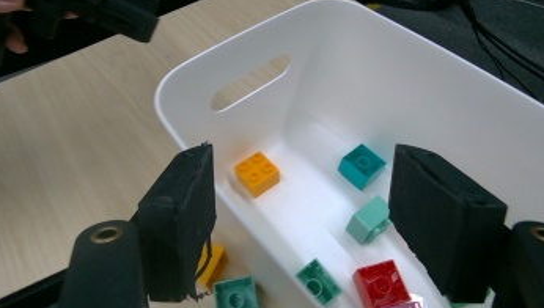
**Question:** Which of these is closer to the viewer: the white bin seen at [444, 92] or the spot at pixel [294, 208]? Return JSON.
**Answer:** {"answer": "white bin seen at [444, 92]"}

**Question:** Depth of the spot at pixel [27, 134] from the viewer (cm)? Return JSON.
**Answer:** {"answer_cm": 38.1}

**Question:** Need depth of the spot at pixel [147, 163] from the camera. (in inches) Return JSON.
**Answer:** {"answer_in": 14.1}

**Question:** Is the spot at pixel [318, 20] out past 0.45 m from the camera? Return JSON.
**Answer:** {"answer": false}

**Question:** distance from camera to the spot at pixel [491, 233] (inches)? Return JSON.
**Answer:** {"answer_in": 2.7}

